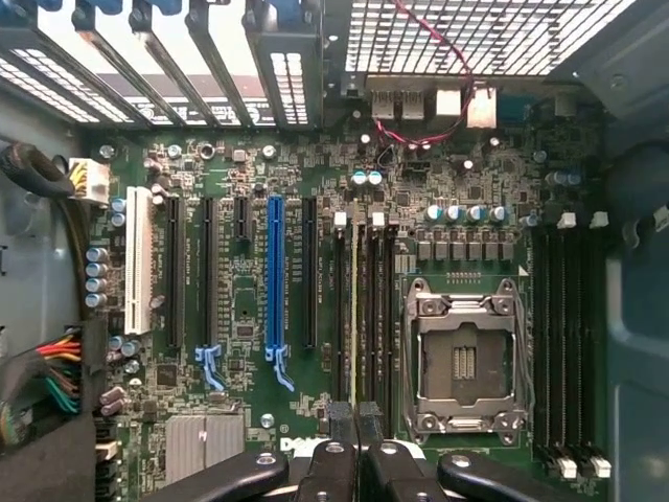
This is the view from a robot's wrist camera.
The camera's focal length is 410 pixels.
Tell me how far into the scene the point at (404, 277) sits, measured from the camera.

Depth: 25.5 cm.

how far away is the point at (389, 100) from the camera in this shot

It's 24.2 cm away.

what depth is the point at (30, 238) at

I'd say 21.3 cm.

